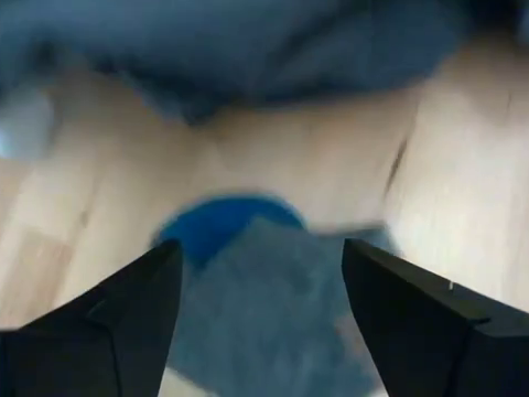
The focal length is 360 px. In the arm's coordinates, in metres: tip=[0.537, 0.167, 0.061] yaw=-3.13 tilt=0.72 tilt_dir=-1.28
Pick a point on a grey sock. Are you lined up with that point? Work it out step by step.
Grey sock: at (263, 298)
Spot straight below the gripper: (277, 271)
Gap right in the image ≈ -0.006 m
Gap up in the image ≈ -0.011 m
Image right, in the arm's axes = (cos(yaw), sin(yaw)) = (cos(-3.13), sin(-3.13)) = (-1.000, -0.012)
Image up, in the arm's axes = (-sin(yaw), cos(yaw)) = (0.012, -1.000)
Move = gap right × image right + gap up × image up = -0.006 × (-1.000, -0.012) + (-0.011) × (0.012, -1.000) = (0.006, 0.011) m
Goal = tip + move = (0.537, 0.167) + (0.006, 0.011) = (0.543, 0.178) m
Length of the move = √(0.006² + 0.011²) = 0.013 m
Lined up (within 0.02 m)? 0.013 < 0.02, so yes
